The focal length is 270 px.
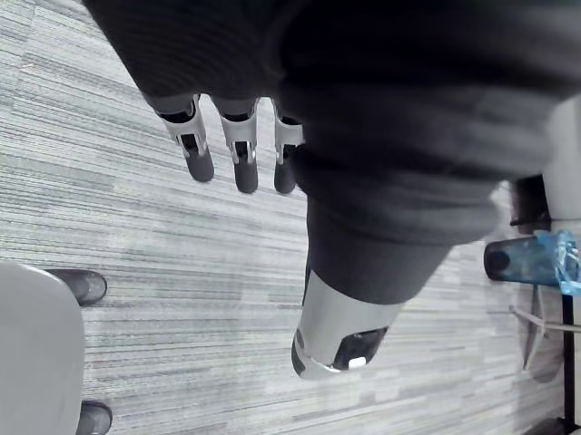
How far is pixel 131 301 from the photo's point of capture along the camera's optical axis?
0.515m

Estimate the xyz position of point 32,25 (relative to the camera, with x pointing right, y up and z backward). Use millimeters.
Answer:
(-469, 356, -472)

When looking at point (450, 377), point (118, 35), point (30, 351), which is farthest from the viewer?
point (450, 377)

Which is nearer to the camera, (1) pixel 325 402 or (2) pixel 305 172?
(2) pixel 305 172

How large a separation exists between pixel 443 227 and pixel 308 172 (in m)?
0.036

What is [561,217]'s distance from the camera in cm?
128.1

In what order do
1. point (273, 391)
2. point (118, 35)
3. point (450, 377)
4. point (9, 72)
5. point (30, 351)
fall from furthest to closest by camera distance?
point (450, 377) → point (273, 391) → point (9, 72) → point (30, 351) → point (118, 35)

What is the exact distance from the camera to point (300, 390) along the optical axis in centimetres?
67.6

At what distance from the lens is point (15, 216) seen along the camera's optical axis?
17.47 inches

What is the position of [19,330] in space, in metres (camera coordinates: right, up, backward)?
(-0.188, -0.070, -0.183)

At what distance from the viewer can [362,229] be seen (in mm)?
65

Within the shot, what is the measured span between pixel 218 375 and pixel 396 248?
63.1 cm

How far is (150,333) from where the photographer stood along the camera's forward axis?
1.727ft

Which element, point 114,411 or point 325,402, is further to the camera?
point 325,402

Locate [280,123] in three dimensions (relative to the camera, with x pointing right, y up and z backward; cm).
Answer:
(-0.8, 4.7, -12.4)

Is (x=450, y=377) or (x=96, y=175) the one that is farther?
(x=450, y=377)

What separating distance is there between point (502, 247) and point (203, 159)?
1.436 m

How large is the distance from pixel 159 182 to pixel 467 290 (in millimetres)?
1201

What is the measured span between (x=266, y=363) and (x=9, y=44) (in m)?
0.781

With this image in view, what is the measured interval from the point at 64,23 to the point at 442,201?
0.735 meters

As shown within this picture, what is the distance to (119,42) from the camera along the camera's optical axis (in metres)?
0.065

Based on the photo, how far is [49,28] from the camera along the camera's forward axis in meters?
0.485

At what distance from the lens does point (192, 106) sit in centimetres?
11.8
